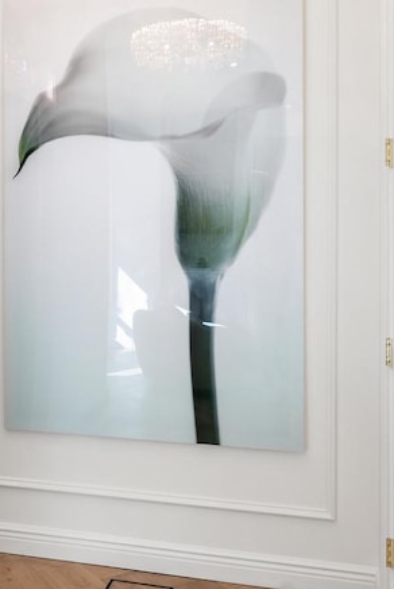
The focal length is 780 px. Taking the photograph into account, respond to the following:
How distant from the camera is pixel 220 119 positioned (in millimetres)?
2845

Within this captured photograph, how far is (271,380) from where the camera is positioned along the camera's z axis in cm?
290

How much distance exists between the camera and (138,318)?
9.74 ft

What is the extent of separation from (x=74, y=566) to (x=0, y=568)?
0.28 meters

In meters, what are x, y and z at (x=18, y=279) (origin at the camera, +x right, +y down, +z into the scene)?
(-0.72, -0.06, 3.06)

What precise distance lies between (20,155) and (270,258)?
3.49 feet

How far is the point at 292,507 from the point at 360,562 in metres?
0.29

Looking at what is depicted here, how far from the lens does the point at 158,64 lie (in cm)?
287

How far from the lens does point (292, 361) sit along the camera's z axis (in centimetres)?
289

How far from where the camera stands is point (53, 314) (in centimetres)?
304

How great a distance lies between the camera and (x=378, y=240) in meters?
2.79

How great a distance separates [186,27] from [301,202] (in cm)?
79

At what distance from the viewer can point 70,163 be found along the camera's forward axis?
297 centimetres

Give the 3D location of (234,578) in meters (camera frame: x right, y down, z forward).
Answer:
(0.13, 1.04, 2.99)

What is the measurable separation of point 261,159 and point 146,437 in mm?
1131

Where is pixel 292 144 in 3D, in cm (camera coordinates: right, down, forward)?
(34, -55, 283)

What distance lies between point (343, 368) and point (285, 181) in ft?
2.30

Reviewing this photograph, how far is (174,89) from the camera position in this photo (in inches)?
113
